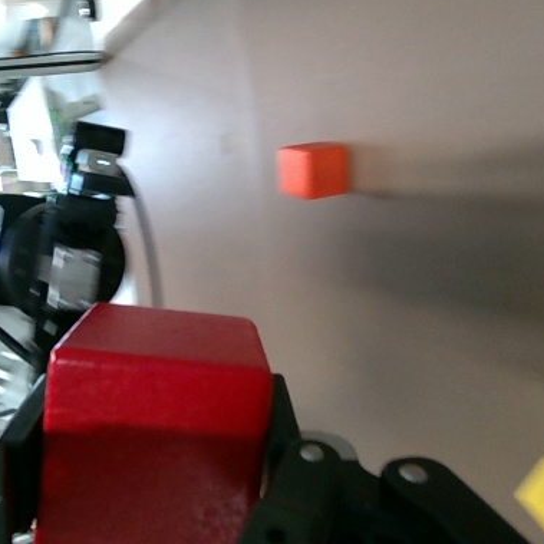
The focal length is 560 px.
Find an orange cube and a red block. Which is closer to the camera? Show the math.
Orange cube: pixel (315, 171), depth ≈ 53.9 cm
Red block: pixel (158, 396), depth ≈ 12.6 cm
Comparison: 12.6 < 53.9
Closer: red block
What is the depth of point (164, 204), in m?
1.091
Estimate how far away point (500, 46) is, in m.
0.376
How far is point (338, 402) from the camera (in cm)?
63.8
